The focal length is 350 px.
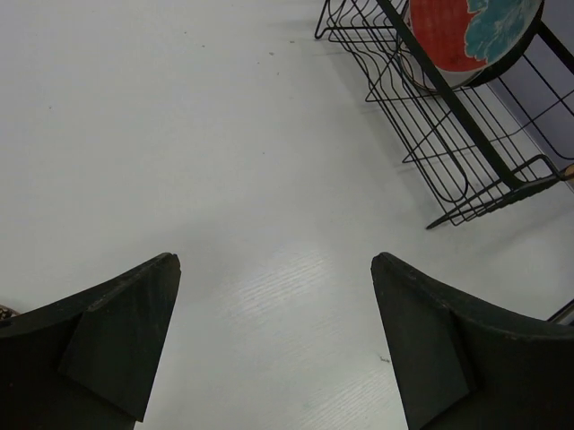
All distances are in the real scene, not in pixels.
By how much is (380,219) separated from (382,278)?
350mm

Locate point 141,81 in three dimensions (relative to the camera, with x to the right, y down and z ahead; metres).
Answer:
(-0.195, -0.183, 0.458)

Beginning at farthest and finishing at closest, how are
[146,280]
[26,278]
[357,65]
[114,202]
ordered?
[357,65] → [114,202] → [26,278] → [146,280]

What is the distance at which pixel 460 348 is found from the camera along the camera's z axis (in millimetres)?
76

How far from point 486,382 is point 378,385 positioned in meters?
0.35

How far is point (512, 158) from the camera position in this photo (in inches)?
24.78

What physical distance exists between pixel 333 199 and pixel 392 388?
235 mm

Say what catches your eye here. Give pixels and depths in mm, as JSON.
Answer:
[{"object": "table", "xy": [275, 260], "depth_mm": 404}, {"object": "red plate", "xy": [453, 36], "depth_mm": 499}, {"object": "rack", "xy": [448, 134], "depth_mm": 597}]

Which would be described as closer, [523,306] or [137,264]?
[137,264]

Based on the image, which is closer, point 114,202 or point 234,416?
point 234,416

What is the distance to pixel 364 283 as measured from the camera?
16.68 inches

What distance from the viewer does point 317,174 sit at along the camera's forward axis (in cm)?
47.8

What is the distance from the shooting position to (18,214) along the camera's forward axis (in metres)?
0.34

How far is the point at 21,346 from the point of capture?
2.46 inches

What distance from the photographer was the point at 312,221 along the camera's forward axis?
1.451 feet

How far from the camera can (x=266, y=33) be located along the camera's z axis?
0.58 metres

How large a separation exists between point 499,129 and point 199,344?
648mm

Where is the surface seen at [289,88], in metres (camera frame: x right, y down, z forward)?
(0.000, -0.201, 0.534)
